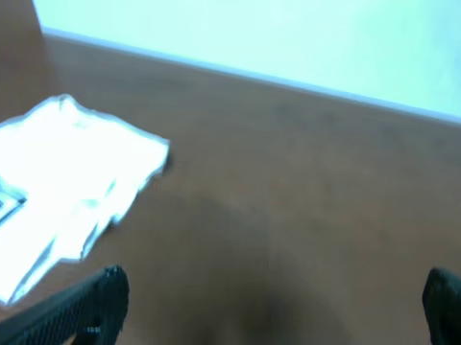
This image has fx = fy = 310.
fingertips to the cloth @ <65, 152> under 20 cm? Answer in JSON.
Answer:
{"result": false}
